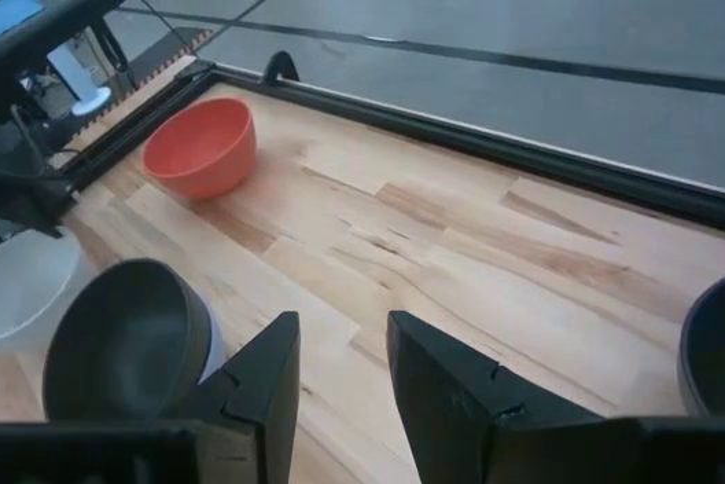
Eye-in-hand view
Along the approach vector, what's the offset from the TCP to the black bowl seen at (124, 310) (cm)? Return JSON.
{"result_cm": 23.0}
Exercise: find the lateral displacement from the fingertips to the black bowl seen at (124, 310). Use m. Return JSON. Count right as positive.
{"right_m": -0.157}
